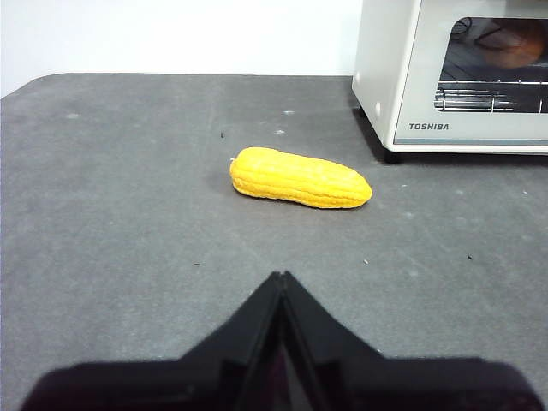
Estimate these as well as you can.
Tell me how far into the scene the point at column 299, row 113 sits, measured from the camera. I need it in cm.
Answer: 57.1
The point at column 511, row 241 — depth? I need it in cm.
Answer: 33.3
What's the depth to the point at column 485, row 279? I need it in cm.
Answer: 29.4
Is the point at column 524, row 366 farther from the camera than the point at column 253, row 43, or is it the other way around?
Answer: point at column 253, row 43
